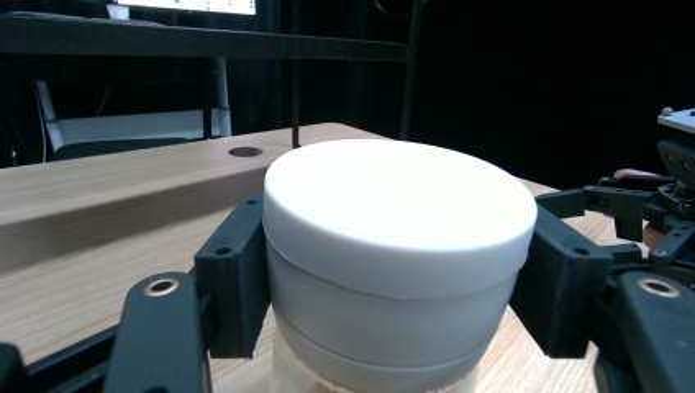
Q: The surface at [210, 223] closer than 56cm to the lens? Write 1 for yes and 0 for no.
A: 1
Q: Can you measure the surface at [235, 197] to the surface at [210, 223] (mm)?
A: 43
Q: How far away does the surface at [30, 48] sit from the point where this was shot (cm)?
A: 13.2
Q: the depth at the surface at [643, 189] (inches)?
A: 8.4
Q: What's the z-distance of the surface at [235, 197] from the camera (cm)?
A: 27.3
